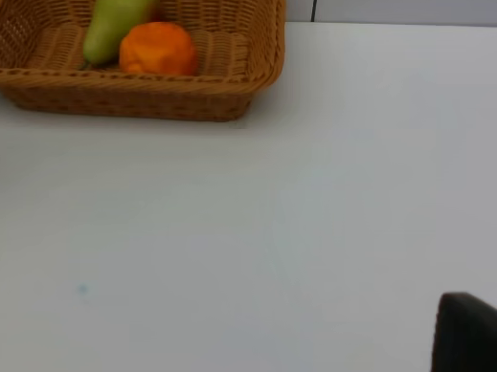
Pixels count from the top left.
Do you need to move left to be aligned with the tan basket at x=252, y=89? (Y/N)

N

How far must you still advance to be level with the tan basket at x=252, y=89?

about 38.7 centimeters

